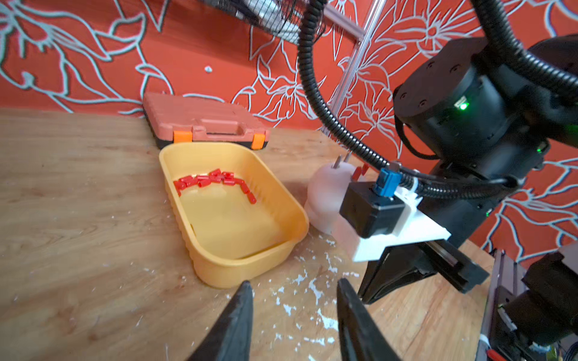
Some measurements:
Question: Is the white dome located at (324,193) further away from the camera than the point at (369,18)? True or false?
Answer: False

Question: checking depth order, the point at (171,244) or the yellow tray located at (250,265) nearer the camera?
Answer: yellow tray located at (250,265)

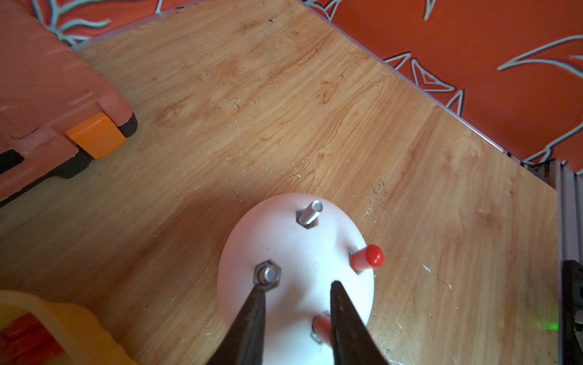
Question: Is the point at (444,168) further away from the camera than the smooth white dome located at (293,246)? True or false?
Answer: True

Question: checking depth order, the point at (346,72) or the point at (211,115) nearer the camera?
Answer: point at (211,115)

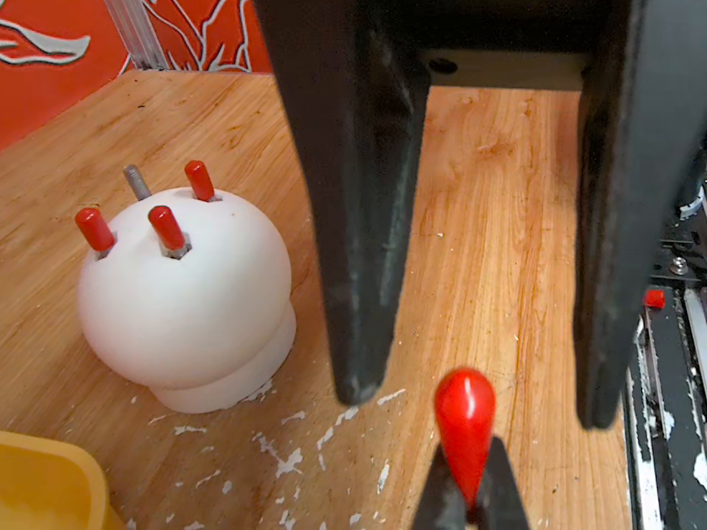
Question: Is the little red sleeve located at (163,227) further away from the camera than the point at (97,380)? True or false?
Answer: False

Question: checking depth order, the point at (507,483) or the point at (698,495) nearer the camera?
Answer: point at (507,483)

